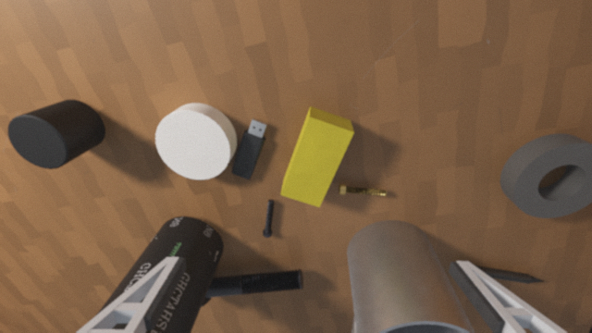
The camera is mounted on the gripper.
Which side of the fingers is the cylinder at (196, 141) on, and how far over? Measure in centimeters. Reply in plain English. To line the gripper up with the cylinder at (196, 141), it needs to move 8.4 cm to the left.
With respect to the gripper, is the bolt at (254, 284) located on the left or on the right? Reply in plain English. With the gripper as reference, the bolt at (254, 284) sits to the left.
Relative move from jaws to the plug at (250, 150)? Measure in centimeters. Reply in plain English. I can touch the plug at (250, 150) with my fingertips by moving 4.5 cm to the left, 0.3 cm up and 13.8 cm forward.
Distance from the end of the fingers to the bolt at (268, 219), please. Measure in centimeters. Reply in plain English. Measured at the fingertips, my distance to the bolt at (268, 219) is 16.6 cm.
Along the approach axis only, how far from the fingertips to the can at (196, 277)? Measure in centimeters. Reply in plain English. In the pointing direction, the distance still to close between the jaws and the can at (196, 277) is 10.2 cm.
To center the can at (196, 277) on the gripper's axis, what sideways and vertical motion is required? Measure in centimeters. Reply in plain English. The sideways and vertical offset from the gripper's axis to the can at (196, 277) is 8.9 cm to the left and 9.4 cm down.
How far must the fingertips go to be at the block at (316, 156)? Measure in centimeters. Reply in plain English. The block at (316, 156) lies roughly 11.6 cm from the fingertips.
